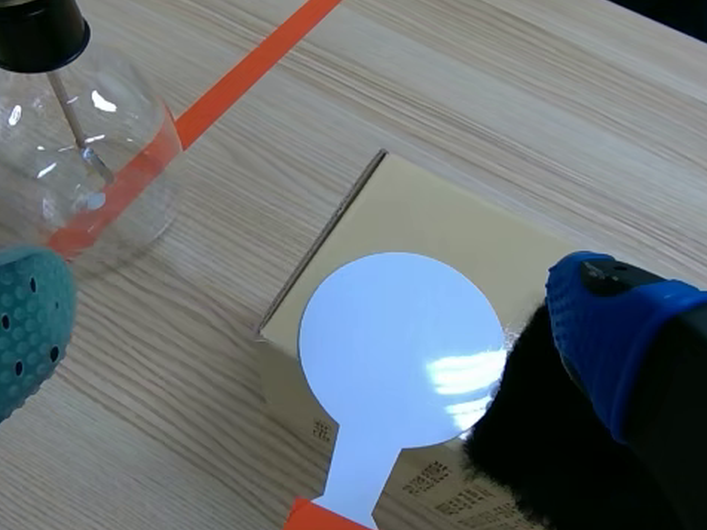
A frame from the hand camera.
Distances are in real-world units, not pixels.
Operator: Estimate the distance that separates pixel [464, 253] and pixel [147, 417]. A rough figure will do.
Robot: It's about 18 cm.
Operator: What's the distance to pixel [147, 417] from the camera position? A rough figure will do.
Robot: I'd say 29 cm.
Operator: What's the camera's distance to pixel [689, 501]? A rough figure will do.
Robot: Looks like 8 cm.
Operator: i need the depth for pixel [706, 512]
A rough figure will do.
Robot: About 7 cm from the camera.
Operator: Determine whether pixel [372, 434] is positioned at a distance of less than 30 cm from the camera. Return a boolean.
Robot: true
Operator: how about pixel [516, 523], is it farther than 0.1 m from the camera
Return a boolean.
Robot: true
